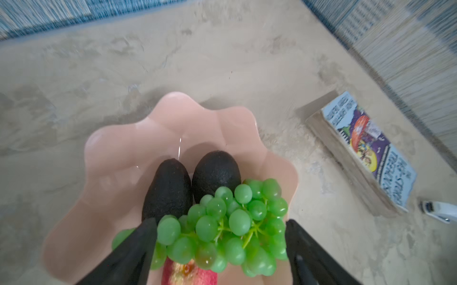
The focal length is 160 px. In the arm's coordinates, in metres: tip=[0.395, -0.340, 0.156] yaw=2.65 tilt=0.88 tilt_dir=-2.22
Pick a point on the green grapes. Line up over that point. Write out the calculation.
Green grapes: pixel (237, 220)
Where the gripper would land: (209, 224)
Offset right in the image ~ 0.026 m
Offset up in the image ~ 0.003 m
Image right, in the arm's axes = (cos(yaw), sin(yaw)) = (cos(2.65), sin(2.65)) = (-0.882, 0.472)
Image up, in the arm's axes = (-sin(yaw), cos(yaw)) = (-0.472, -0.882)
Move = offset right * image right + offset up * image up = 0.026 * (-0.882, 0.472) + 0.003 * (-0.472, -0.882) = (-0.024, 0.010) m
Goal = tip + move = (0.395, -0.340) + (-0.024, 0.010) = (0.371, -0.330) m
Length of the move = sqrt((-0.024)**2 + 0.010**2) = 0.026 m
Lined up to begin with (within 0.02 m)? 0.026 >= 0.02, so no
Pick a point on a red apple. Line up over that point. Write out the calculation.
Red apple: pixel (188, 273)
Where the gripper would land: (209, 224)
Offset right in the image ~ -0.013 m
Offset up in the image ~ -0.039 m
Image right, in the arm's axes = (cos(yaw), sin(yaw)) = (cos(2.65), sin(2.65)) = (-0.882, 0.472)
Image up, in the arm's axes = (-sin(yaw), cos(yaw)) = (-0.472, -0.882)
Move = offset right * image right + offset up * image up = -0.013 * (-0.882, 0.472) + (-0.039) * (-0.472, -0.882) = (0.030, 0.028) m
Goal = tip + move = (0.395, -0.340) + (0.030, 0.028) = (0.425, -0.312) m
Length of the move = sqrt(0.030**2 + 0.028**2) = 0.041 m
Lined up to begin with (within 0.02 m)? 0.041 >= 0.02, so no
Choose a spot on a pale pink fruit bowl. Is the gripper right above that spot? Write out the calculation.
Pale pink fruit bowl: pixel (173, 118)
Where the gripper would land: (209, 224)
Offset right in the image ~ -0.045 m
Offset up in the image ~ 0.120 m
Image right, in the arm's axes = (cos(yaw), sin(yaw)) = (cos(2.65), sin(2.65)) = (-0.882, 0.472)
Image up, in the arm's axes = (-sin(yaw), cos(yaw)) = (-0.472, -0.882)
Move = offset right * image right + offset up * image up = -0.045 * (-0.882, 0.472) + 0.120 * (-0.472, -0.882) = (-0.017, -0.127) m
Goal = tip + move = (0.395, -0.340) + (-0.017, -0.127) = (0.378, -0.467) m
Length of the move = sqrt((-0.017)**2 + (-0.127)**2) = 0.128 m
Lined up (within 0.02 m)? 0.128 >= 0.02, so no
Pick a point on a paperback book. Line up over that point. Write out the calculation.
Paperback book: pixel (370, 152)
Where the gripper would land: (209, 224)
Offset right in the image ~ 0.302 m
Offset up in the image ~ 0.098 m
Image right, in the arm's axes = (cos(yaw), sin(yaw)) = (cos(2.65), sin(2.65)) = (-0.882, 0.472)
Image up, in the arm's axes = (-sin(yaw), cos(yaw)) = (-0.472, -0.882)
Move = offset right * image right + offset up * image up = 0.302 * (-0.882, 0.472) + 0.098 * (-0.472, -0.882) = (-0.313, 0.056) m
Goal = tip + move = (0.395, -0.340) + (-0.313, 0.056) = (0.082, -0.284) m
Length of the move = sqrt((-0.313)**2 + 0.056**2) = 0.318 m
Lined up to begin with (within 0.02 m)? 0.318 >= 0.02, so no
